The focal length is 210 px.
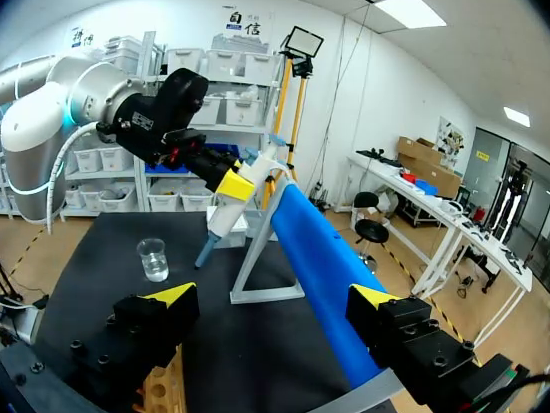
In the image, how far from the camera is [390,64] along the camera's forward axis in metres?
2.177

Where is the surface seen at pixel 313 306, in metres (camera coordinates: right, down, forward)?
(0.037, 0.095, 0.182)

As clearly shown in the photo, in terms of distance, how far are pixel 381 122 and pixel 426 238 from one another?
1.772m

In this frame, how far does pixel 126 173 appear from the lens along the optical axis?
5.069ft

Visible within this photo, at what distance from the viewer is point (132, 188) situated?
173.3 centimetres

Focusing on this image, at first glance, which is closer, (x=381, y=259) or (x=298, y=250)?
(x=298, y=250)

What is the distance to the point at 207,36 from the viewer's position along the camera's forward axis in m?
1.582

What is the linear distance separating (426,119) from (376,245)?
257.4 centimetres

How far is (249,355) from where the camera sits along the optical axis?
11.77 inches

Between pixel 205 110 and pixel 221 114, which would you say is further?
pixel 221 114

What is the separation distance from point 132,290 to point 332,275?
434 millimetres

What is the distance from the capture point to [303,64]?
1.561 m

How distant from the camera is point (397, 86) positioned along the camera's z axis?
2364mm

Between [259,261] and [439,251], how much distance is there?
1485 mm

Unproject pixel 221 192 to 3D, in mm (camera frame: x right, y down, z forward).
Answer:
(-55, -15, 214)

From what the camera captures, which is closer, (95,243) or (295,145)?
(95,243)

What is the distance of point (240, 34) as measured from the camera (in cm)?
165.8

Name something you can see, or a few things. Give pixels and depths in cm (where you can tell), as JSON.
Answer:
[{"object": "clear beaker", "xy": [152, 260]}, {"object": "blue bar", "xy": [320, 269], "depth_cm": 18.9}]
